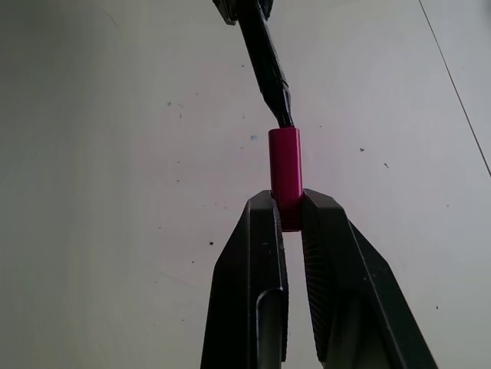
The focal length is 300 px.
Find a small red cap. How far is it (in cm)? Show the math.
Position in the image: (285, 175)
Opposite edges: (283, 127), (289, 231)
Size in the image = sqrt((289 - 283)^2 + (231 - 127)^2) = 104 px
Actual size: about 3.4 cm
Distance = focal length * actual size / size in the image = 300 * 3.4 / 104 = 9.8 cm
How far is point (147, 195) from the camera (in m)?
0.160
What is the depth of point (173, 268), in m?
0.151
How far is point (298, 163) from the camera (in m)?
0.099
